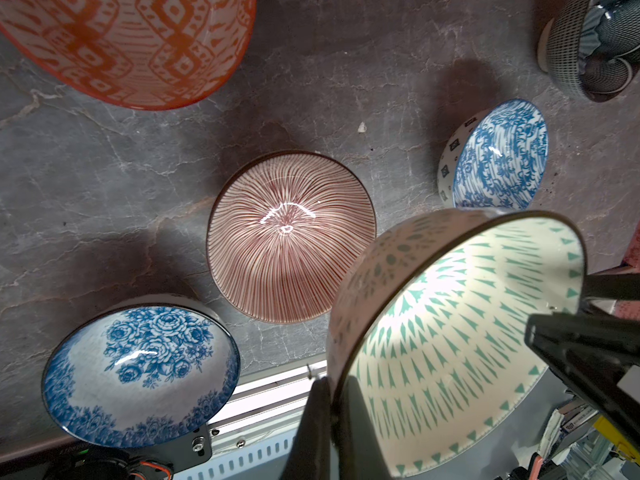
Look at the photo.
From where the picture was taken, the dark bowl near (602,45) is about 271 millimetres away.
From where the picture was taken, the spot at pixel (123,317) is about 215 millimetres away.
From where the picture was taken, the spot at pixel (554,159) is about 343 millimetres away.
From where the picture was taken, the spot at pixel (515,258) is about 119 millimetres away.
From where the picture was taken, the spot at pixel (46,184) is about 188 millimetres away.
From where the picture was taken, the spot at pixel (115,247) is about 213 millimetres away.
